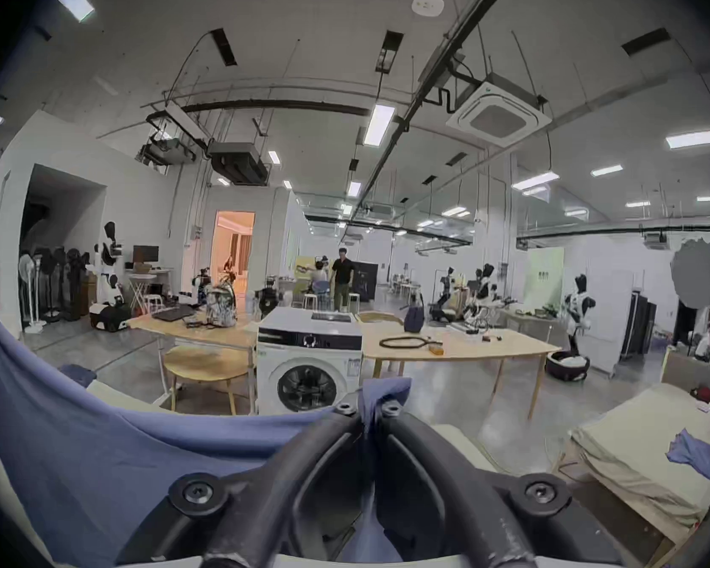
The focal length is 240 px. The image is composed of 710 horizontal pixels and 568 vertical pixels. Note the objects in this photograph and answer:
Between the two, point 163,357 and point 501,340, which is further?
point 501,340

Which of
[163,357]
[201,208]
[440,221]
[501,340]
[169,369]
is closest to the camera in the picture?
[169,369]

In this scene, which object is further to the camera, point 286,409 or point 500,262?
point 500,262

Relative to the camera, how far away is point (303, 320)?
1503 mm

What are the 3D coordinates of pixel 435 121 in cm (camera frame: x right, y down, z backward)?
(199.8, -420.3, -507.3)

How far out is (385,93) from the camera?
3.286 m

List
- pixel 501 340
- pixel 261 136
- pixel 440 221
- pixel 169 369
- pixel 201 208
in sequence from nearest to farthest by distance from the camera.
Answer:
pixel 169 369, pixel 501 340, pixel 201 208, pixel 261 136, pixel 440 221

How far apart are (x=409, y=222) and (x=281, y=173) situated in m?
5.370

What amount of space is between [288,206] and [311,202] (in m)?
2.929

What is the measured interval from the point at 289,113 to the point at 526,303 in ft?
24.608

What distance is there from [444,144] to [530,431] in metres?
7.307

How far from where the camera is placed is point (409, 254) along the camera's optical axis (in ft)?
27.607

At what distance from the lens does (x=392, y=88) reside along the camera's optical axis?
3.219 metres

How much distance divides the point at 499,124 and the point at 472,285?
3208 mm

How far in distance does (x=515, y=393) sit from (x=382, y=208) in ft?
24.721

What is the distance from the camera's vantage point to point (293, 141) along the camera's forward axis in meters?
6.947

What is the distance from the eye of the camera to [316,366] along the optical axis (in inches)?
50.96

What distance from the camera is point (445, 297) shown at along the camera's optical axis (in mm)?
6373

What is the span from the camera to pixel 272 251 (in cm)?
604.8

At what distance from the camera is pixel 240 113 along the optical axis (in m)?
5.144

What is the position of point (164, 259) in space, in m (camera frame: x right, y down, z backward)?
(-4.772, -0.628, -4.816)

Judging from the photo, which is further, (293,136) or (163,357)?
(293,136)

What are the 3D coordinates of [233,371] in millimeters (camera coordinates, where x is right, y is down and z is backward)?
(-855, 601, -1475)
